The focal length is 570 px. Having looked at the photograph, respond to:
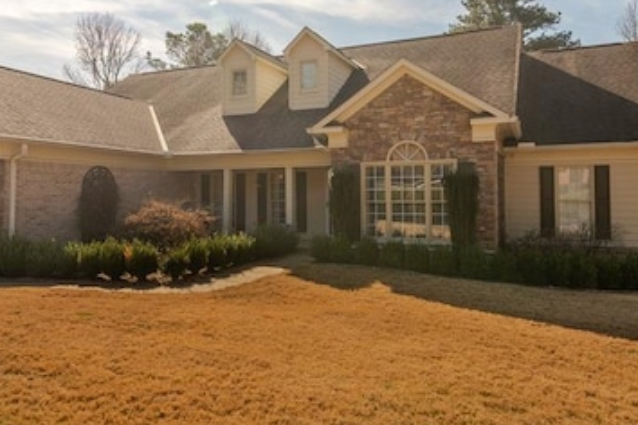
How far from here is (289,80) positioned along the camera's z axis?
19.3 metres

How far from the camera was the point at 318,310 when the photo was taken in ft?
31.5

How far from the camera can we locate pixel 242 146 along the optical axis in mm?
17894

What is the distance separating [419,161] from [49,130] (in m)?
10.1

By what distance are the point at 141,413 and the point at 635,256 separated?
11221mm

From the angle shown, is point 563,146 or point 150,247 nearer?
point 150,247

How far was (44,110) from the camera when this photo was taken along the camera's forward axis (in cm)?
1615

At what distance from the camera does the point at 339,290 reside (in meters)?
11.3

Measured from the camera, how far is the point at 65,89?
60.4 ft

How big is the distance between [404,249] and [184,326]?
7.01 metres

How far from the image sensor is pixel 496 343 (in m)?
7.83

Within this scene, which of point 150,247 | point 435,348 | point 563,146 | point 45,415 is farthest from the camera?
point 563,146

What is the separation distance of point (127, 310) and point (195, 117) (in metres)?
12.5

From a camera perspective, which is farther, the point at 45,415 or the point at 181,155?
the point at 181,155

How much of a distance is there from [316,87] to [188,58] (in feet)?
88.8

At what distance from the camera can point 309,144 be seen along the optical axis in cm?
1698

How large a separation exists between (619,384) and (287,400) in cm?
365

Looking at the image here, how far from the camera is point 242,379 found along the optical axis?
6.05m

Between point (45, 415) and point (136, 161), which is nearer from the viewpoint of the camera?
point (45, 415)

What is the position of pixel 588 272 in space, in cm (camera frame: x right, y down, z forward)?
(564, 124, 1240)

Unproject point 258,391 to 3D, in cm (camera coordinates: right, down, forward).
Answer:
(-61, 177, 571)

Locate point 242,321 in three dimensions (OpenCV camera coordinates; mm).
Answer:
(-1174, 1627, 8589)

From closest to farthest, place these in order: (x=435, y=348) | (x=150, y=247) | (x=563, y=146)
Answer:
(x=435, y=348) → (x=150, y=247) → (x=563, y=146)
